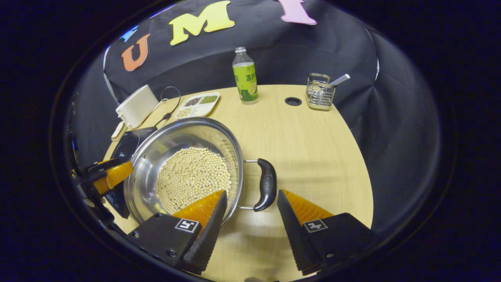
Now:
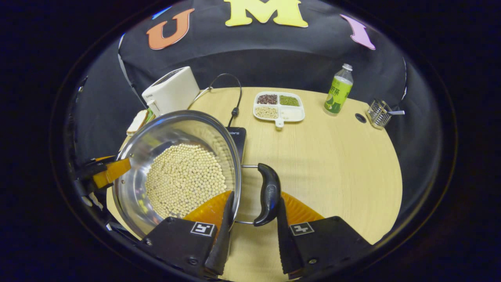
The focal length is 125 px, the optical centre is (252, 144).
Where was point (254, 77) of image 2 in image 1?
[198, 84]
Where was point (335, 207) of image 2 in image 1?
[204, 196]
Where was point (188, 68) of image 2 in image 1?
[146, 86]
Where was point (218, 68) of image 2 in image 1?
[172, 82]
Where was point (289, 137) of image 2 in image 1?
hidden
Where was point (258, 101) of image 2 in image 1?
[185, 104]
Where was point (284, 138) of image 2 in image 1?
hidden
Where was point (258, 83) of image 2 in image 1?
[203, 88]
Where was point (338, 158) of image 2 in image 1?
hidden
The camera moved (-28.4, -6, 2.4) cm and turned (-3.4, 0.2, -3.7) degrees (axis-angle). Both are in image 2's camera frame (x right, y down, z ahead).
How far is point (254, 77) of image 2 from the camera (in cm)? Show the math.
Same point in image 1: (198, 84)
Lens distortion: too large to triangulate
Depth by eye ≈ 53.5 cm
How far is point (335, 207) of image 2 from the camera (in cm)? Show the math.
Same point in image 1: (204, 196)
Lens distortion: too large to triangulate
Depth by eye ≈ 19.7 cm
